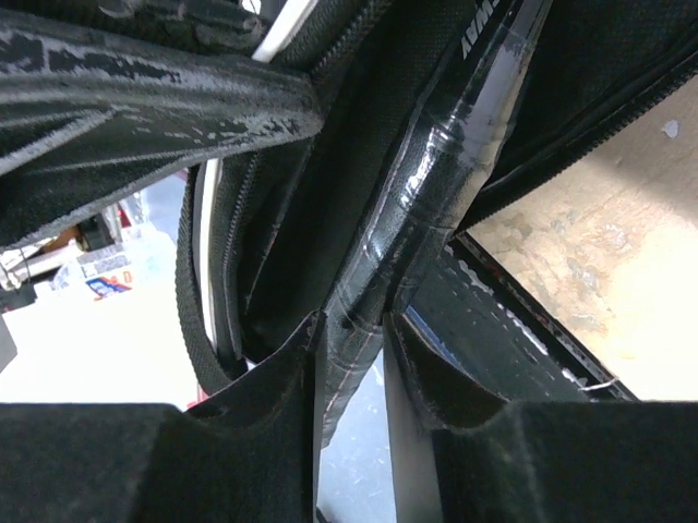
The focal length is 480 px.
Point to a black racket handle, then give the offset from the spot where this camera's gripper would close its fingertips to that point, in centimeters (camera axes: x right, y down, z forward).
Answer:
[401,241], offset (1.3, -2.3, -1.9)

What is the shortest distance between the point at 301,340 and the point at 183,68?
0.07 m

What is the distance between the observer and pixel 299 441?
8.5 cm

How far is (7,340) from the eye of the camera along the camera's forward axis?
1105 mm

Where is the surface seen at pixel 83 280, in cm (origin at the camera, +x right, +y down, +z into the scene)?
(-38.4, 2.8, 68.9)

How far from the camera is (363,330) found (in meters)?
0.15

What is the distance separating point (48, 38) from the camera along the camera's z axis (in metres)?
0.07

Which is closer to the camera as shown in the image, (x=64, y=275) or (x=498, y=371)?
(x=498, y=371)

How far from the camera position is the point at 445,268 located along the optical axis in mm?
269

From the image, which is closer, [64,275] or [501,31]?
[501,31]

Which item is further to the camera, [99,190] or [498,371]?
[498,371]

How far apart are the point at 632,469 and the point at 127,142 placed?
0.09 meters

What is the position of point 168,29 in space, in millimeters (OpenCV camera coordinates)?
(-28, -36, 75)

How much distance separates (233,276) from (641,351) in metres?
0.17

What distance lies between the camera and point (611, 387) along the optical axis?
0.21 metres

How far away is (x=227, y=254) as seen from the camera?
138 mm

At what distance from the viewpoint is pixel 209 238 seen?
0.13m
